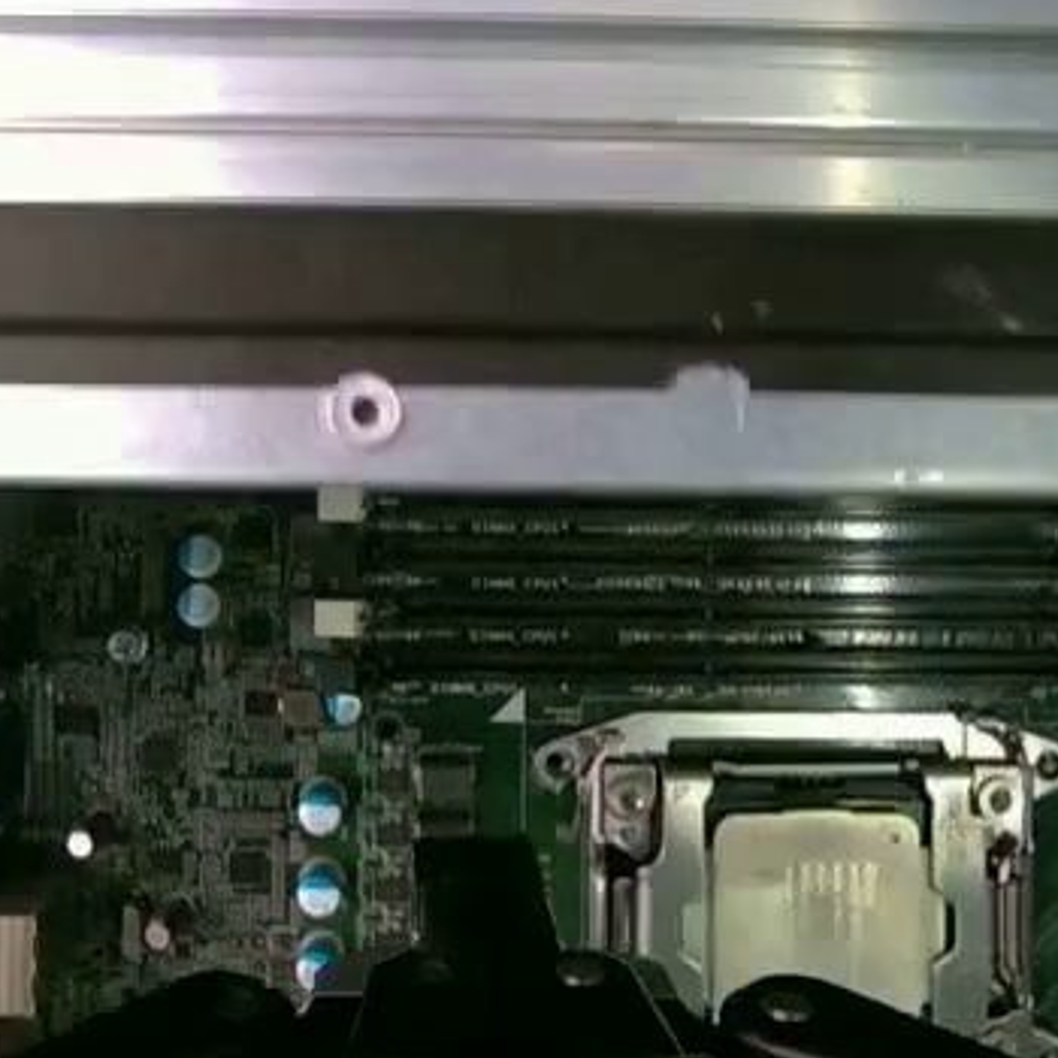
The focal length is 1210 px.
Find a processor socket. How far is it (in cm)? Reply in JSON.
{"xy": [850, 847], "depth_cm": 21.9}
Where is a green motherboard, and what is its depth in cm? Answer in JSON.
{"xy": [240, 696], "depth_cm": 22.7}
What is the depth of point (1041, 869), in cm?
22.7
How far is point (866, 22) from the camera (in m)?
0.258
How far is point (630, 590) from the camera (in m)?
0.227
